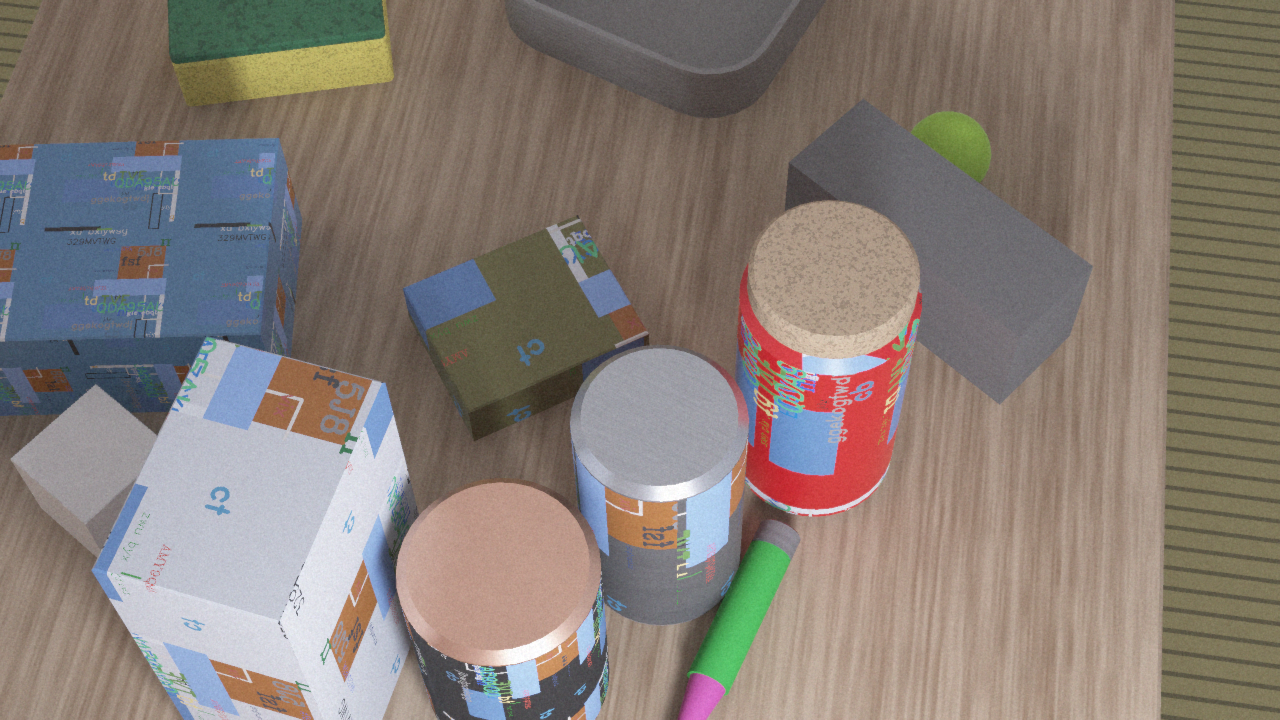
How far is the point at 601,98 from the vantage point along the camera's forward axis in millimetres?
940

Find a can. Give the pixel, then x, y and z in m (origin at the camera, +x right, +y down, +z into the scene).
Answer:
[662,479], at (0.008, 0.043, 0.696)

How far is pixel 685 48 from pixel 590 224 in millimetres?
112

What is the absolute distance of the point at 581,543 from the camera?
0.697 m

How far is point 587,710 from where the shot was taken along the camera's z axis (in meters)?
0.755

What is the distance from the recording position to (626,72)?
931 mm

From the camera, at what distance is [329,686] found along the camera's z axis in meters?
0.692

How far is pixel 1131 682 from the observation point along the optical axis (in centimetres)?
78.2

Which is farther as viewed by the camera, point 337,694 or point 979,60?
point 979,60

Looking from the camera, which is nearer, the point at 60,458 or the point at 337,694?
the point at 337,694

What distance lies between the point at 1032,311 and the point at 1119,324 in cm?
8.2

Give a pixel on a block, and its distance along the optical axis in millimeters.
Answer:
(961,245), 824 millimeters

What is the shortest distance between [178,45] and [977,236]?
1.258 feet

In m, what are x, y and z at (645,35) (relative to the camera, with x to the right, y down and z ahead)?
(0.003, -0.161, 0.956)

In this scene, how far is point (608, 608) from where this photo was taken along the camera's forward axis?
802 mm

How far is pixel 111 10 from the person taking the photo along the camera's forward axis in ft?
3.193

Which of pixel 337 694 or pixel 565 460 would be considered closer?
pixel 337 694

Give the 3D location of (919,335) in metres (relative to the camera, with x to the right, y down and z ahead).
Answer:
(0.125, -0.011, 0.862)

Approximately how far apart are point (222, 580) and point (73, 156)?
293 mm
